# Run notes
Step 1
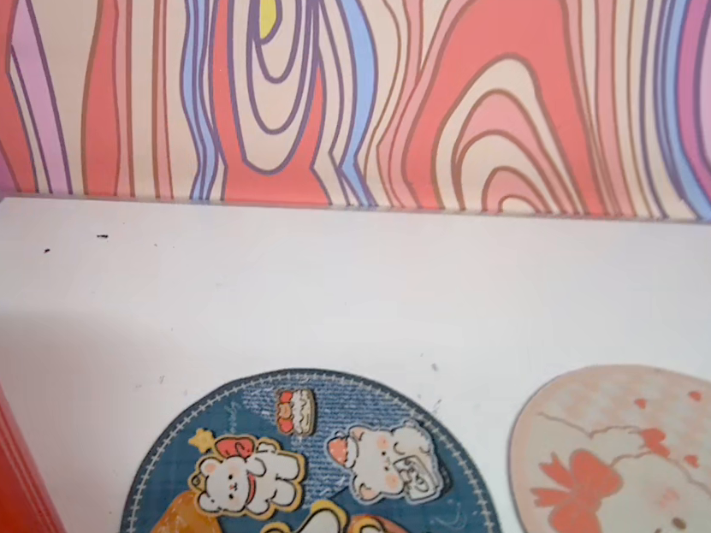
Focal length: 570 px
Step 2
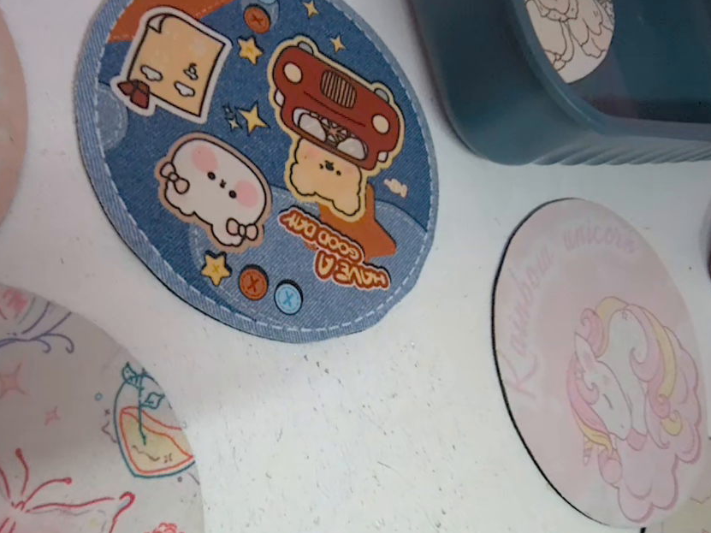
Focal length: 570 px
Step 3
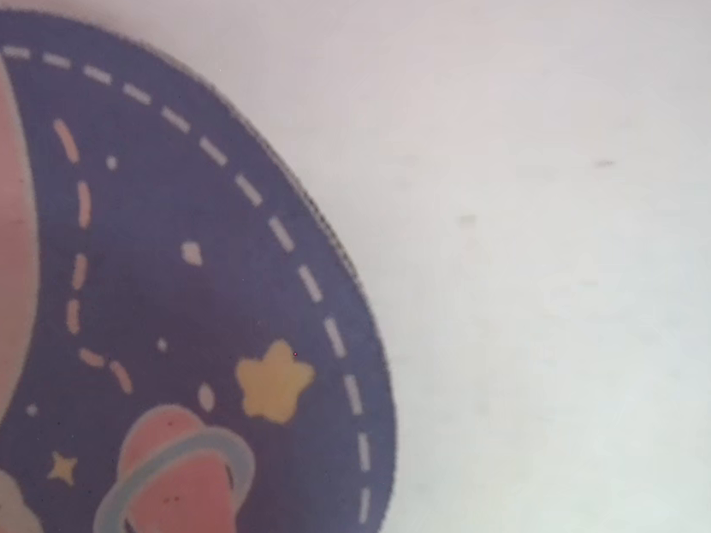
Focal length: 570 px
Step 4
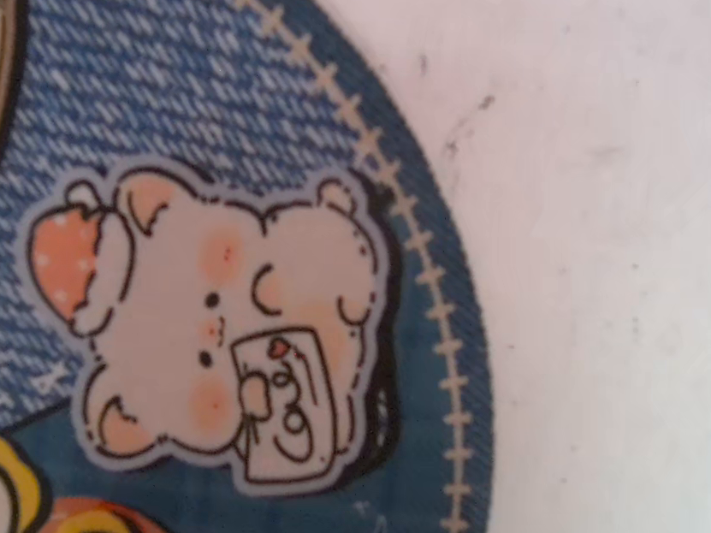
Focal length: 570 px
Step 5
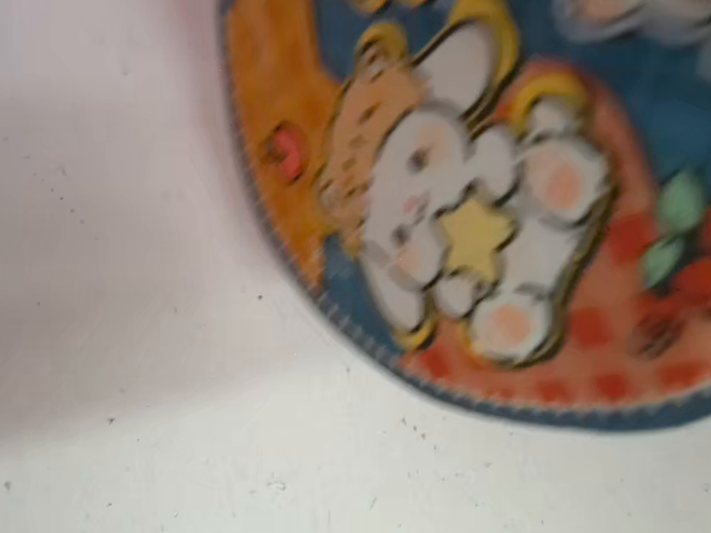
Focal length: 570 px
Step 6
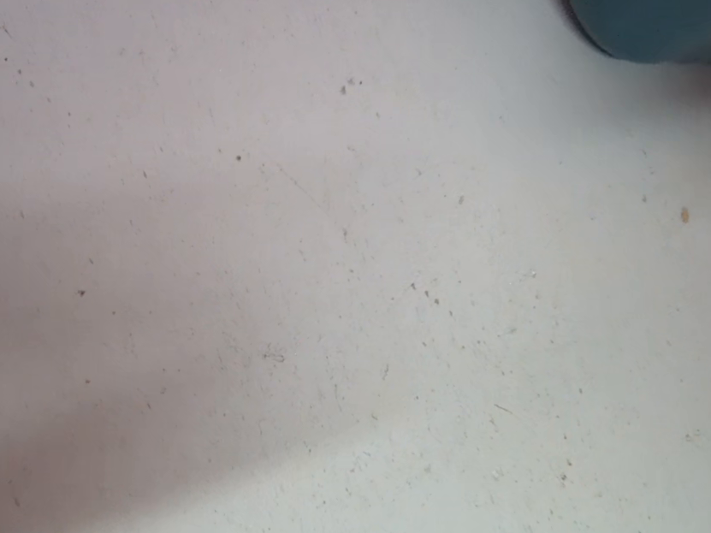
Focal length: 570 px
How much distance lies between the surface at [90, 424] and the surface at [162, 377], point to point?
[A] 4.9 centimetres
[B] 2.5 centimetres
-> B
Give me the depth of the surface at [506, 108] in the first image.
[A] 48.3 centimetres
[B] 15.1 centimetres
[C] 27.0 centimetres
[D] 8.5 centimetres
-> A
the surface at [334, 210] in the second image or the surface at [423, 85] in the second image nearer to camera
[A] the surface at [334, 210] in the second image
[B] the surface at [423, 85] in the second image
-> A
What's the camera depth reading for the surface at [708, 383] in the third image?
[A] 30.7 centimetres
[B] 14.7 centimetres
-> B
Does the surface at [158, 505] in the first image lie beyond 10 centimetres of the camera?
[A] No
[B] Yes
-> B
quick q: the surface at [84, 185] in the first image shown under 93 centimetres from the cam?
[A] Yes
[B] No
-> A
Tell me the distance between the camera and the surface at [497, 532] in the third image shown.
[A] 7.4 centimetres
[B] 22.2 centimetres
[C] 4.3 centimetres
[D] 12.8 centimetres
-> D
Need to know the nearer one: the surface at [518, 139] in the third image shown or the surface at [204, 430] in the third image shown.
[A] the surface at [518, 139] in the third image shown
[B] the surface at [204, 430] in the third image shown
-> B
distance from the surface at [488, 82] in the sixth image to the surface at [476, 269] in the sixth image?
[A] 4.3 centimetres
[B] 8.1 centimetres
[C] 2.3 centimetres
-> B
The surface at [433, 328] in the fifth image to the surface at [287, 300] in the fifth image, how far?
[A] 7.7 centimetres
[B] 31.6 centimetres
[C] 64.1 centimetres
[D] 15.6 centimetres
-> A
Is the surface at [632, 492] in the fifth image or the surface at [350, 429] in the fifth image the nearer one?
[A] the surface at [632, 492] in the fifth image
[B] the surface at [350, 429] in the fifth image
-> B
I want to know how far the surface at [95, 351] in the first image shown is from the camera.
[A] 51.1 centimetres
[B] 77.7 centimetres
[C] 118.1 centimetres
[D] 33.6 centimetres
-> D
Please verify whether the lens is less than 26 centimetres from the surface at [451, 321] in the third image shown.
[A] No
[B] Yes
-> B
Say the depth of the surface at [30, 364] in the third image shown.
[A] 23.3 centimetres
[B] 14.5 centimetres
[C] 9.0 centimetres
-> C
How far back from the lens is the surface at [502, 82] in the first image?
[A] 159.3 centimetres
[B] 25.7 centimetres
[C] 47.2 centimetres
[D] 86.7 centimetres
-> C
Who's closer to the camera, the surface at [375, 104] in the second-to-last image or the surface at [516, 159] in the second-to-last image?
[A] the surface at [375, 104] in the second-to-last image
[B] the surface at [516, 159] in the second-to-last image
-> B
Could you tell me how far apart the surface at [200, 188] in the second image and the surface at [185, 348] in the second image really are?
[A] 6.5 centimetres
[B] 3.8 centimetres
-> A
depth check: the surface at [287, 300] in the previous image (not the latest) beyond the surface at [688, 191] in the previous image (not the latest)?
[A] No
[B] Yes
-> B
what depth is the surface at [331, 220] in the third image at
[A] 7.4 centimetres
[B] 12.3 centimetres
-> B
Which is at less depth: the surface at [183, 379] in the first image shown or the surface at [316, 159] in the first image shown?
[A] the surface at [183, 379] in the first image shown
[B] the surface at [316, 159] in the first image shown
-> A
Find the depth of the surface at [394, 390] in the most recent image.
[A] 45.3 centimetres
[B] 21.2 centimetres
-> B
